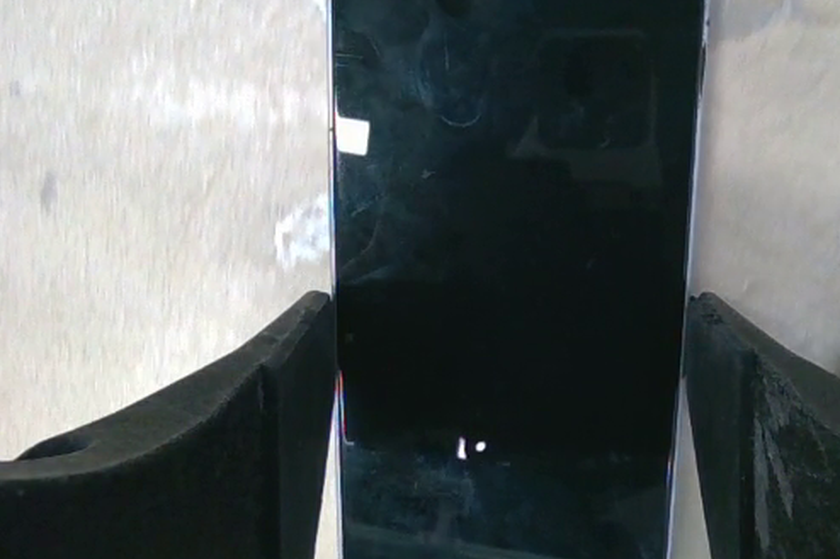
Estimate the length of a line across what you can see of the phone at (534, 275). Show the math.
Actual size ≈ 6.9 cm
Edges: (335, 271), (686, 279)
Size in pixels = √((686 - 335)² + (279 - 271)²) = 351 px
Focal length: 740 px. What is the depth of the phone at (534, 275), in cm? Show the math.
Depth = focal length × actual size / size in pixels = 740 × 6.9 / 351 = 14.5 cm
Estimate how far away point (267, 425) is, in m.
0.097
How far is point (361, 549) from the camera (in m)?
0.155
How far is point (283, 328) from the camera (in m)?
0.120
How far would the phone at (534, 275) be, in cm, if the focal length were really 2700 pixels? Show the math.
Depth = focal length × actual size / size in pixels = 2700 × 6.9 / 351 = 53.1 cm
